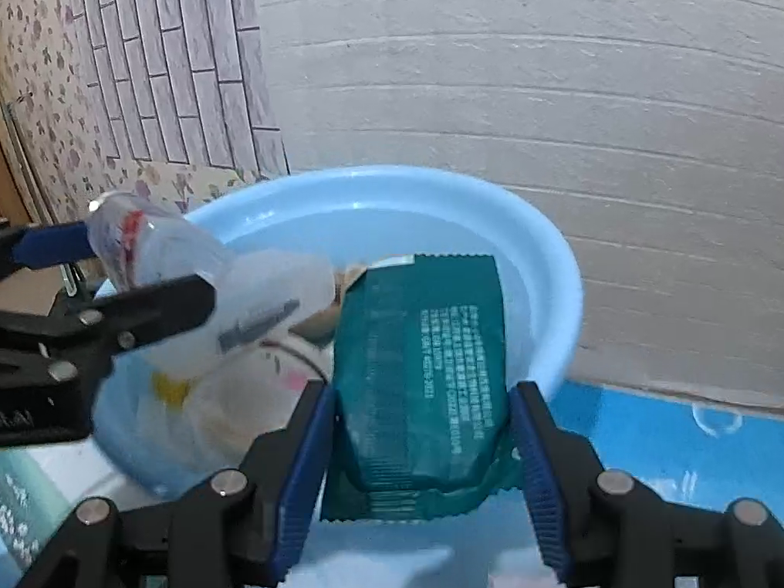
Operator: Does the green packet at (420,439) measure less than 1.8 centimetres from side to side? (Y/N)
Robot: N
